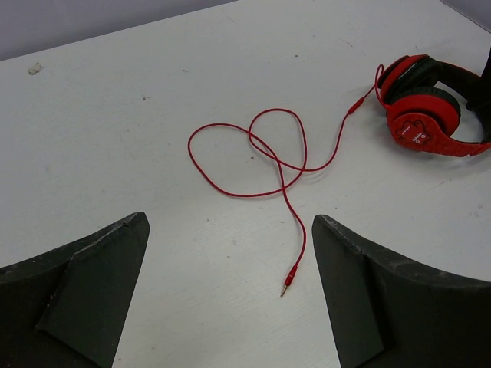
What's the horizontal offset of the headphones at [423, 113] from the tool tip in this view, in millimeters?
right: 245
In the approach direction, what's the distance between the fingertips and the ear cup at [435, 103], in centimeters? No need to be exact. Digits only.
25
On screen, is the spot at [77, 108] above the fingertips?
yes
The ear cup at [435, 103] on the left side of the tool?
no
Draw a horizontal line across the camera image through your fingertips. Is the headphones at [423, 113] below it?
no
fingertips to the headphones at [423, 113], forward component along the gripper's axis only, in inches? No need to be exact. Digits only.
10
